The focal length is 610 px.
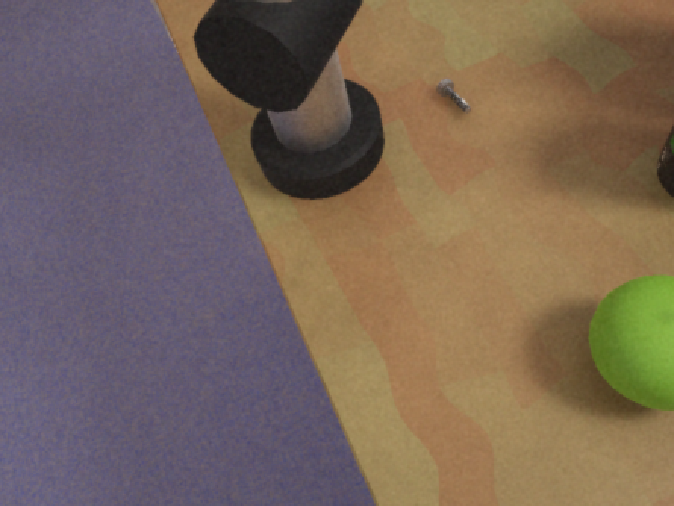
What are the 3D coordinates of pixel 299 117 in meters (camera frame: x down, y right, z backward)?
(-0.097, -0.027, -0.430)

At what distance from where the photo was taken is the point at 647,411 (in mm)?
370

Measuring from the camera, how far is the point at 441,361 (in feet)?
1.327

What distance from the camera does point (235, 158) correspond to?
522 mm

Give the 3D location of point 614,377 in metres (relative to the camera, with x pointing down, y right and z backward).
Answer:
(0.068, 0.150, -0.344)

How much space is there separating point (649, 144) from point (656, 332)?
7.45 inches

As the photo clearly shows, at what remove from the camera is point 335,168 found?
45.5cm

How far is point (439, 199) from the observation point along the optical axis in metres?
0.465

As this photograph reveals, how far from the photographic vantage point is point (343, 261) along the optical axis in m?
0.454

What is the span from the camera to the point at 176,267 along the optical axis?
1593 mm

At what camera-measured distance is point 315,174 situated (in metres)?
0.456

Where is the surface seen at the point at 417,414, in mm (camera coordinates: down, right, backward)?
(101, 50, -390)

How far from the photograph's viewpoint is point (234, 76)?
0.392m

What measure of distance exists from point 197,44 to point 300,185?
0.133 m
